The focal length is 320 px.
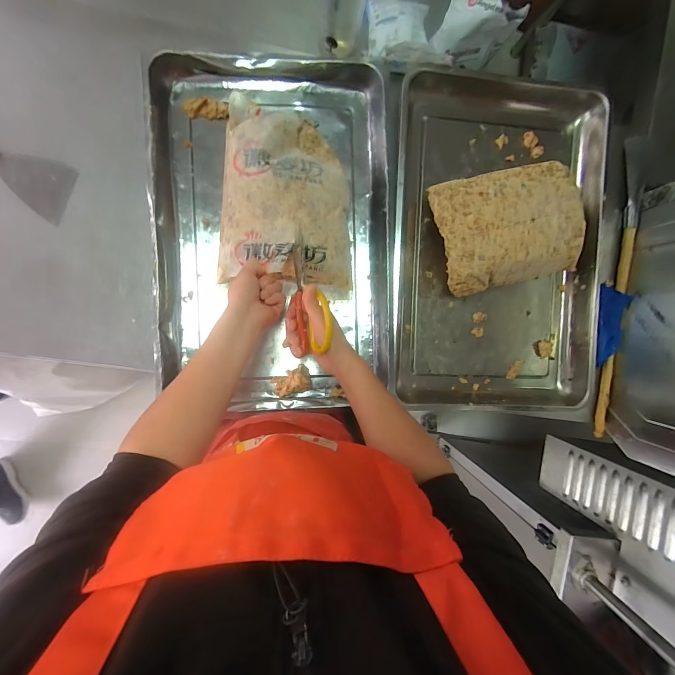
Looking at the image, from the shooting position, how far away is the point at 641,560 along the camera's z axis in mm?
605

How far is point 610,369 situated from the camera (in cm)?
64.5

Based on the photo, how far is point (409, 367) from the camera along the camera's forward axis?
61.3cm

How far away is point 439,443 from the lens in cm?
126.7

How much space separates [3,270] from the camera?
52.3cm

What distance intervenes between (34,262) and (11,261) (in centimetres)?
3.3

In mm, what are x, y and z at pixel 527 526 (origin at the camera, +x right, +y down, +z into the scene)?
(454, 452, 772)

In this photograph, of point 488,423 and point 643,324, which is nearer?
point 643,324

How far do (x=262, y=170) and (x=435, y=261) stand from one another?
340 millimetres

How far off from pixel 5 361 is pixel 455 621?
134.3 centimetres

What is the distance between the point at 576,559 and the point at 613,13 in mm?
1787

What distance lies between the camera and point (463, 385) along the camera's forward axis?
2.044ft

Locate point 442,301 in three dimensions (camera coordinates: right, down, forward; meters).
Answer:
(0.199, -0.068, 0.615)

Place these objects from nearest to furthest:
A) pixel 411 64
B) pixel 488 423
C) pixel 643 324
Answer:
pixel 411 64, pixel 643 324, pixel 488 423

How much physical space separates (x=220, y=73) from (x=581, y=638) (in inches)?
30.42

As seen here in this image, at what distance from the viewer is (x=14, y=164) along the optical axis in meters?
0.517

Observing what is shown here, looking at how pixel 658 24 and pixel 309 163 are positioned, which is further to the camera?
pixel 658 24

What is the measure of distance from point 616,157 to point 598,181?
12.5cm

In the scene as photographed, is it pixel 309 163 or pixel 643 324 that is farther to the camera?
pixel 643 324

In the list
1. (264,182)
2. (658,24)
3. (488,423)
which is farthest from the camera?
(488,423)

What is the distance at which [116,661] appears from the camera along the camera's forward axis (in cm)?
14.9

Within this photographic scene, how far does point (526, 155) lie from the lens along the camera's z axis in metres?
0.616

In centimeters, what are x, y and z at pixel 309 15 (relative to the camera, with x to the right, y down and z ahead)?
(-5.4, -61.2, 61.5)
